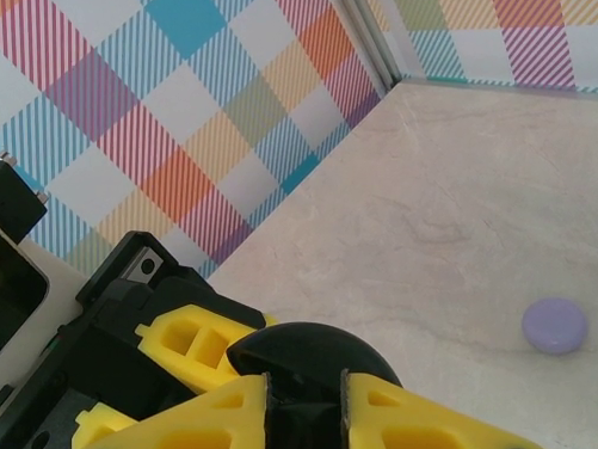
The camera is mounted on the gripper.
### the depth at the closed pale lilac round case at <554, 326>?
39.4 cm.

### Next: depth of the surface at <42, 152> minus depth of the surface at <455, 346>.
16.1 cm.

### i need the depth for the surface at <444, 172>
61.3 cm.

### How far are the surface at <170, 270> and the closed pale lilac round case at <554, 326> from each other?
34.6 cm.

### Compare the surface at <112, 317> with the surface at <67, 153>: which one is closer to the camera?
The surface at <112, 317>.

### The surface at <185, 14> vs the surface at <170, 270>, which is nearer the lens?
The surface at <170, 270>.

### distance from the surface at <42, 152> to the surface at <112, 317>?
55.0 cm.

